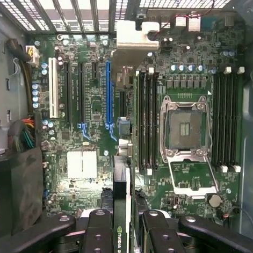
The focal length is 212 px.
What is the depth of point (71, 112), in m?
0.317
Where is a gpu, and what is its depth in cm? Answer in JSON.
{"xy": [122, 188], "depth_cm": 13.2}
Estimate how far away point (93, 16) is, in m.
0.257
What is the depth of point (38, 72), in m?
0.313
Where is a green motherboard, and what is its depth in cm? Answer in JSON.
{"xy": [81, 161], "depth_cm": 32.1}
